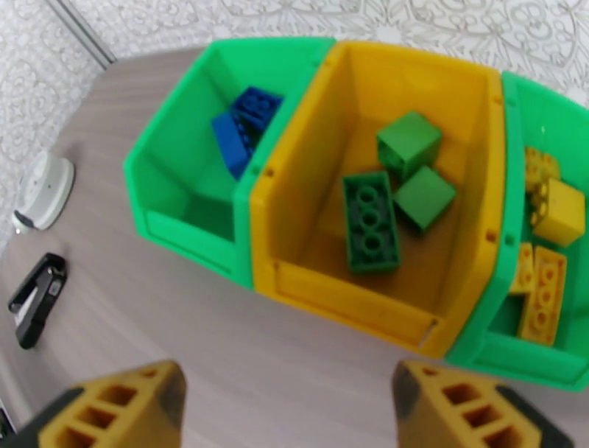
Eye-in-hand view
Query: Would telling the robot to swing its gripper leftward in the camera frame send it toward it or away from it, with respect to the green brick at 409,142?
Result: away from it
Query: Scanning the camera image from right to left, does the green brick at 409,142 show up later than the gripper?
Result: no
